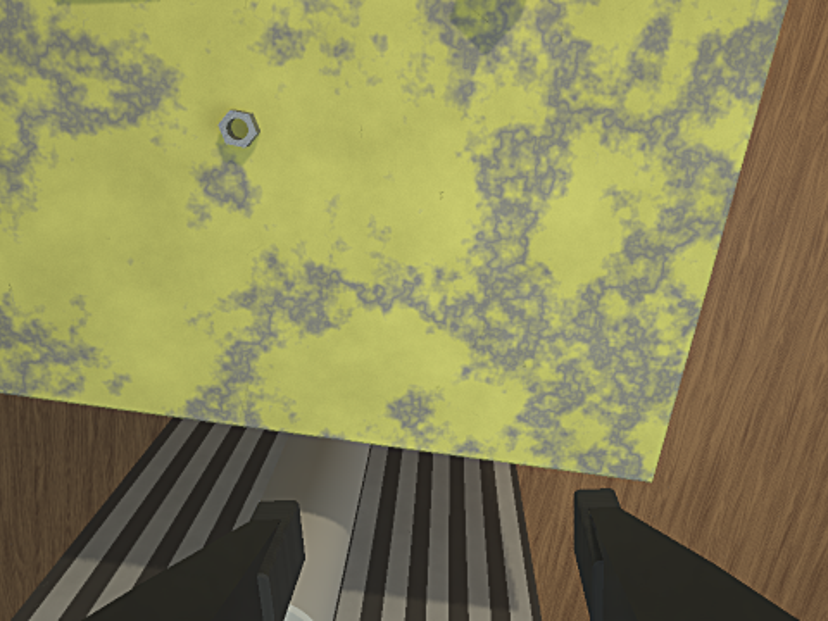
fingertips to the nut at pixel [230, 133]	0.33 meters
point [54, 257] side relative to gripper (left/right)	Left
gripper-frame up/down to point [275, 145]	0.06 meters up
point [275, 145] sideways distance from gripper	0.11 meters left
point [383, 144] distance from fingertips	0.31 meters
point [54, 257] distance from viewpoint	0.45 meters
